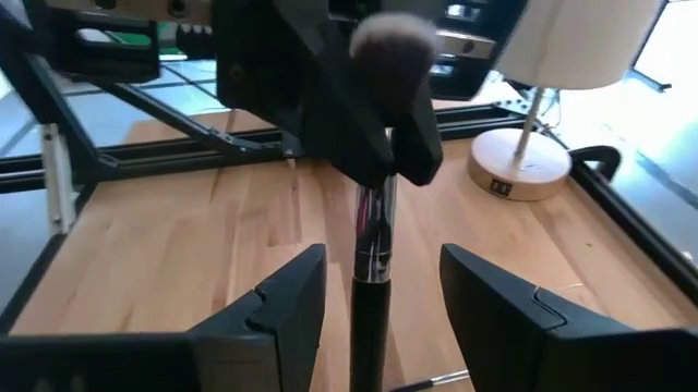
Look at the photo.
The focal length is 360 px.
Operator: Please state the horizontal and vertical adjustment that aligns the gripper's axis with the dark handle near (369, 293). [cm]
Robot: 0.7cm left / 0.7cm down
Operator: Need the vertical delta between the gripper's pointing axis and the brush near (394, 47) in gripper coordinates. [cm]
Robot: 6.0cm up
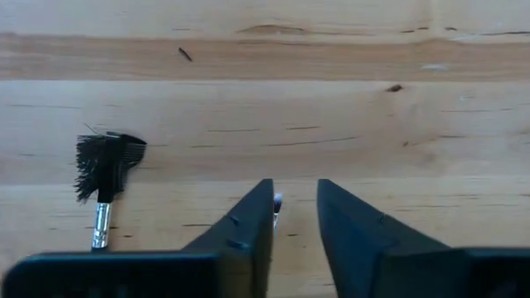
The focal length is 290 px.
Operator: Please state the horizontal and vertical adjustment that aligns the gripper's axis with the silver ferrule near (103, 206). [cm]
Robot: 8.4cm left / 1.4cm down
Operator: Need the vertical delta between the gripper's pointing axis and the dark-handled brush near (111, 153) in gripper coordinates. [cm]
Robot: 1.0cm up
